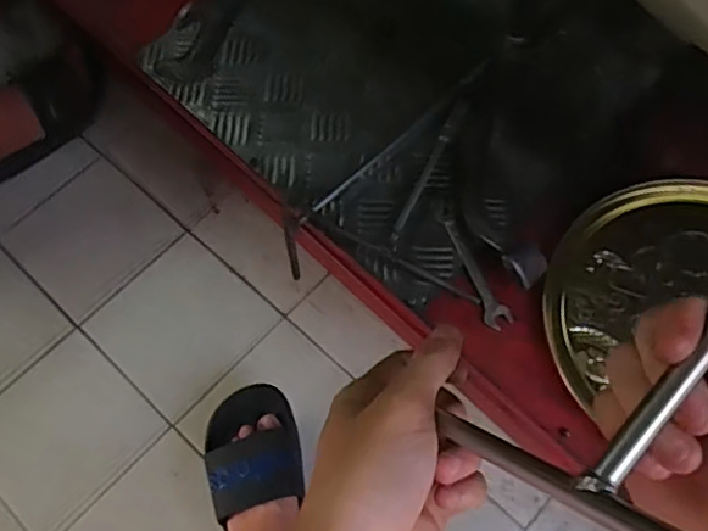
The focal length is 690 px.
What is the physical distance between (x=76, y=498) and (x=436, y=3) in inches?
28.40

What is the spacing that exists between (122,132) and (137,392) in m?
0.423

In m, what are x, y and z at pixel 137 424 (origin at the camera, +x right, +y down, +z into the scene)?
(-0.276, 0.202, 0.877)

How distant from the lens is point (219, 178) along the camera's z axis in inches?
39.78

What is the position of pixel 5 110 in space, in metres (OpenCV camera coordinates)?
(-0.506, -0.226, 1.000)

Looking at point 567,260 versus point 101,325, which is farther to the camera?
point 101,325

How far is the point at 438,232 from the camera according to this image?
2.030 feet

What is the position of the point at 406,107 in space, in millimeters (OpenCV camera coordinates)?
(51, -153, 670)

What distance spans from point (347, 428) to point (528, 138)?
0.459 m

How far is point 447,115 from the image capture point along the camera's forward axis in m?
0.665

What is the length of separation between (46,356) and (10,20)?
618 mm

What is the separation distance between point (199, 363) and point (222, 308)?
0.259ft

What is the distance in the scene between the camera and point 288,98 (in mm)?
683

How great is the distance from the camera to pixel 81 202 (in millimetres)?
1032

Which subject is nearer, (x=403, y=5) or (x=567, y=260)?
(x=567, y=260)

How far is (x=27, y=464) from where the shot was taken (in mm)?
876

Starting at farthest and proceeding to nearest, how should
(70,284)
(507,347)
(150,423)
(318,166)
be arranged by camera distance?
(70,284) → (150,423) → (318,166) → (507,347)

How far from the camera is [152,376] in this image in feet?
2.965

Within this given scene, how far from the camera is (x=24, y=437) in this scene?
0.888m

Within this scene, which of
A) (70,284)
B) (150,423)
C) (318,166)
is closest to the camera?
(318,166)

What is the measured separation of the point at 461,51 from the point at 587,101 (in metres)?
0.135

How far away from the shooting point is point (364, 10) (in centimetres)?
73.3
